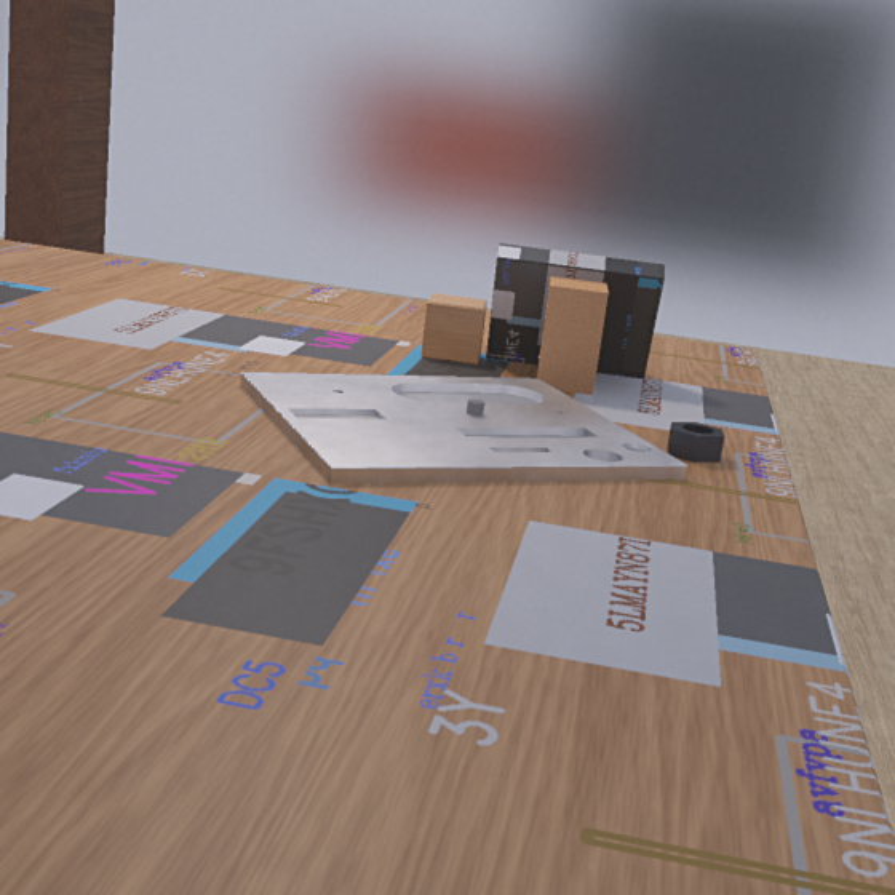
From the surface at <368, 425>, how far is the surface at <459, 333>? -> Approx. 24.6 cm.
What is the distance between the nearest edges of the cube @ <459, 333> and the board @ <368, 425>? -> Approx. 7.1 cm.
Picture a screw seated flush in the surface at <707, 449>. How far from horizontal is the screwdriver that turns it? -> Approx. 0 deg.
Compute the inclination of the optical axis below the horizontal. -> Approx. 16 deg.
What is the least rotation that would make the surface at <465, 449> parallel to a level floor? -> Approx. 0 deg.
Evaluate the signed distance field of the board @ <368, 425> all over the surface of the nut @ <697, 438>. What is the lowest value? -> Approx. 1.6 cm.
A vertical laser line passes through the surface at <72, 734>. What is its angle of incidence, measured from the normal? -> Approx. 0 deg.
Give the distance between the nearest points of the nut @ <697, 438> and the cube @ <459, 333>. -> Approx. 21.3 cm.
